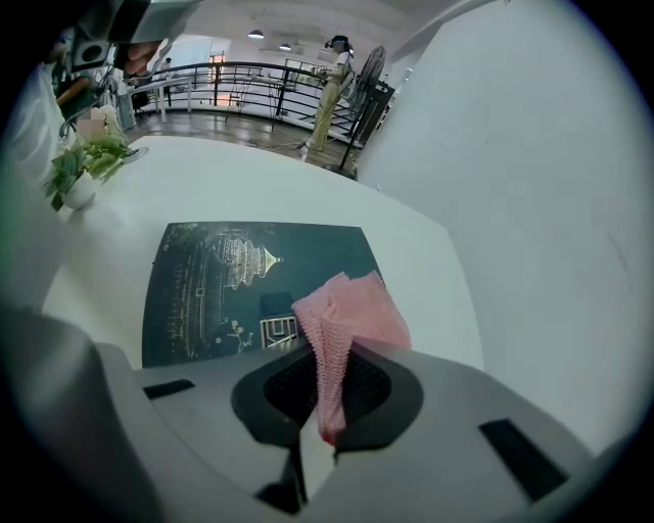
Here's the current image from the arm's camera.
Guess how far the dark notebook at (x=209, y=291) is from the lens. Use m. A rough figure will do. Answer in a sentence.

The dark notebook at (x=209, y=291) appears at a camera distance of 0.09 metres.

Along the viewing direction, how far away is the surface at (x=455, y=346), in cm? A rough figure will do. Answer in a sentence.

From the viewpoint of this photo, the surface at (x=455, y=346) is 16 centimetres away.

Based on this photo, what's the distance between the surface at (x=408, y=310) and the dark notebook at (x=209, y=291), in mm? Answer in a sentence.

The vector from the surface at (x=408, y=310) to the dark notebook at (x=209, y=291) has a length of 195 millimetres.

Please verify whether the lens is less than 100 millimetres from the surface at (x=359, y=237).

No

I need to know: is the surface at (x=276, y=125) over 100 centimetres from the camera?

Yes

